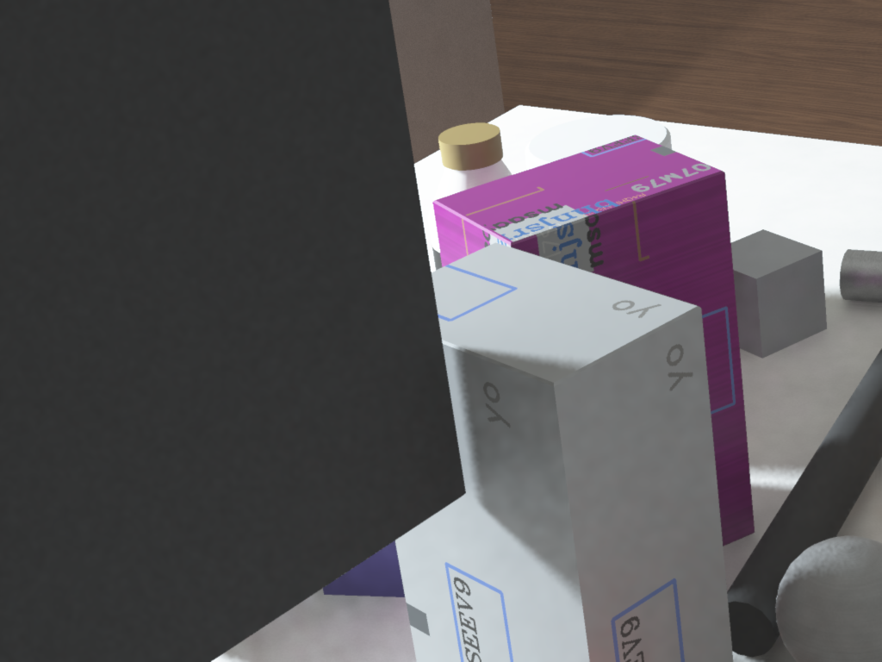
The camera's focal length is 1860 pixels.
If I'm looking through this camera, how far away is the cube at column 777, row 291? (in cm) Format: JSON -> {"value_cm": 92.1}
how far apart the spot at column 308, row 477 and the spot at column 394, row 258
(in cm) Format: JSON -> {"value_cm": 7.3}
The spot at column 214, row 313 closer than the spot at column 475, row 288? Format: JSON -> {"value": true}
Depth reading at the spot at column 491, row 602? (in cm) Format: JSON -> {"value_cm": 64.4}
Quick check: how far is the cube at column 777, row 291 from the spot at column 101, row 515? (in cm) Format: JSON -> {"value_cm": 48.7}
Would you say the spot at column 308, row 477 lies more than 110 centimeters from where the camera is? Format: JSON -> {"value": false}
